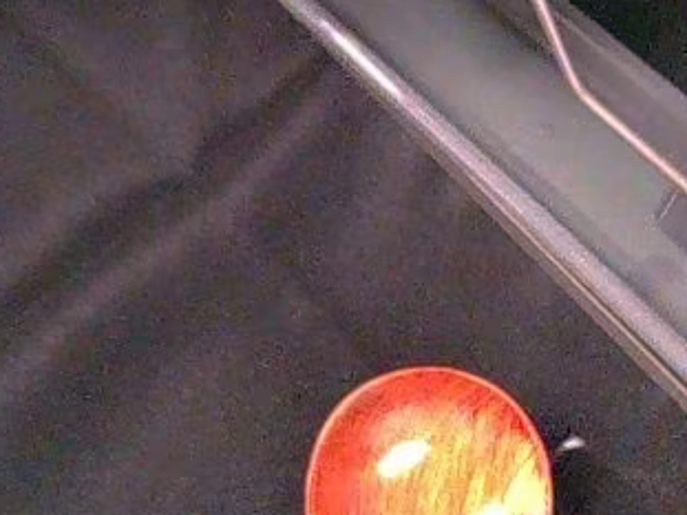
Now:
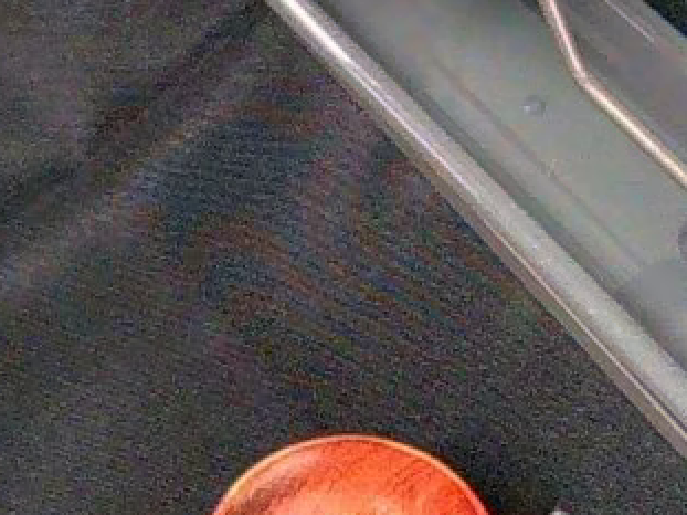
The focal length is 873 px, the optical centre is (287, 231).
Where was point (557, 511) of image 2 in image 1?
[574, 437]
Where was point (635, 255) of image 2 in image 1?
[626, 241]
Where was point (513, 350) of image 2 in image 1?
[534, 316]
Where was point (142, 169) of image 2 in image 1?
[238, 181]
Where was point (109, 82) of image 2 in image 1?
[209, 115]
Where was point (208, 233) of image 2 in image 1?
[292, 229]
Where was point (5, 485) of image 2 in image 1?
[138, 421]
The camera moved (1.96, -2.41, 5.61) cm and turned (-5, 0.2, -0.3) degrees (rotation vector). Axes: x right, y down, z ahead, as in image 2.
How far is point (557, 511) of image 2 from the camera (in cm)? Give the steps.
In image 1: (574, 437)
Lens distortion: small
Corrected for the turn = (574, 437) rotated by (5, -0.2, 0.3) degrees = (565, 359)
Shift in y = 359 - 511 = -152 px
Pixels from centre = 359 - 231 = 128 px
Depth = (focal length * move down - pixels from centre * move ahead) / shift = (873 * (-2.41) - 128 * 5.61) / (-152) = (-2103.93 - 718.08) / (-152) = -2822.01 / (-152) = 18.6 cm
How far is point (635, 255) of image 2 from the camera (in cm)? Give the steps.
In image 1: (626, 241)
Lens distortion: small
Corrected for the turn = (626, 241) rotated by (5, -0.2, 0.3) degrees = (624, 167)
Shift in y = 167 - 255 = -88 px
Pixels from centre = 167 - 231 = -64 px
Depth = (focal length * move down - pixels from centre * move ahead) / shift = (873 * (-2.41) - (-64) * 5.61) / (-88) = (-2103.93 - (-359.04)) / (-88) = -1744.89 / (-88) = 19.8 cm
